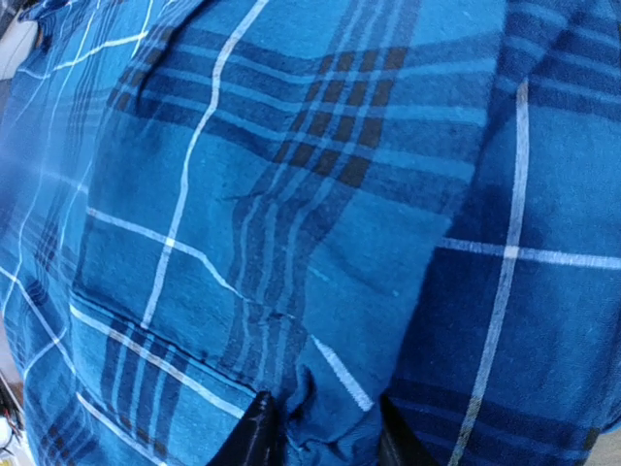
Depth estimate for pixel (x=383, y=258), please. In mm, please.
85 millimetres

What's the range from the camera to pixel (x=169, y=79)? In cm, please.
12.4 centimetres

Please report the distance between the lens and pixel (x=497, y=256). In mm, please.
81 millimetres

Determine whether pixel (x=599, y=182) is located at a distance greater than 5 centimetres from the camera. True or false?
true

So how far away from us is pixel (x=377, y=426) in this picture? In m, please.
0.070 metres

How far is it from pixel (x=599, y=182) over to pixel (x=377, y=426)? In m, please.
0.087 metres

